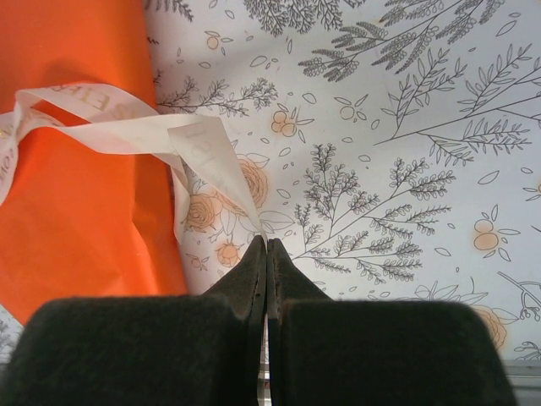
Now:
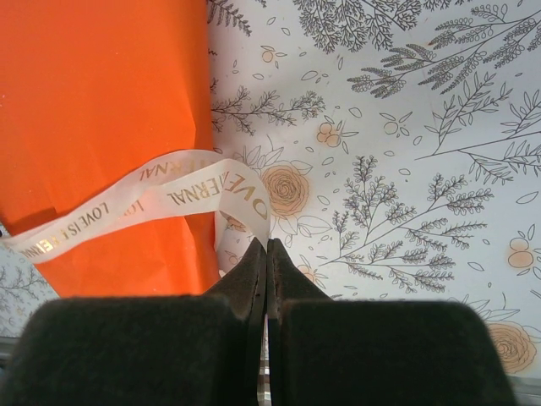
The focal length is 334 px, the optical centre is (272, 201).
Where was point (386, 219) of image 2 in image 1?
[350, 209]
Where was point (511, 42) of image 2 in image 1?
[463, 16]
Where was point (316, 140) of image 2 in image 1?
[271, 131]
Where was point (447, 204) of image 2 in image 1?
[410, 189]
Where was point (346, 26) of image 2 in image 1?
[292, 6]
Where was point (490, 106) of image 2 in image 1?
[446, 85]
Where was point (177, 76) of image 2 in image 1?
[111, 68]
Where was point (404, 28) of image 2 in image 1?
[353, 5]
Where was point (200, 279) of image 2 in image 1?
[158, 287]
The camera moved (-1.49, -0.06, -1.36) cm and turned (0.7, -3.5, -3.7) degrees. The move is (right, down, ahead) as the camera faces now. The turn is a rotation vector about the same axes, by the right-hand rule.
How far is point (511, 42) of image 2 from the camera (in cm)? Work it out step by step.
Match in image 1: (463, 16)
Lens distortion: small
Without the rotation = (463, 16) rotated by (-0.7, 3.5, 3.7) degrees = (502, 28)
Shift in y = 28 − 42 = -14 px
Pixels from centre = 28 − 201 = -173 px
Depth = (focal length × move down − pixels from centre × move ahead) ÷ shift = (334 × (-0.06) − (-173) × (-1.36)) ÷ (-14) = (-20.04 − 235.28) ÷ (-14) = -255.32 ÷ (-14) = 18.2 cm
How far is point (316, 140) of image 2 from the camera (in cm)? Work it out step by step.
Match in image 1: (271, 131)
Lens distortion: small
Without the rotation = (271, 131) rotated by (-0.7, 3.5, 3.7) degrees = (296, 136)
Shift in x = 296 − 316 = -20 px
Pixels from centre = 296 − 272 = 24 px
Depth = (focal length × move right − pixels from centre × move ahead) ÷ shift = (334 × (-1.49) − 24 × (-1.36)) ÷ (-20) = (-497.66 − (-32.64)) ÷ (-20) = -465.02 ÷ (-20) = 23.3 cm
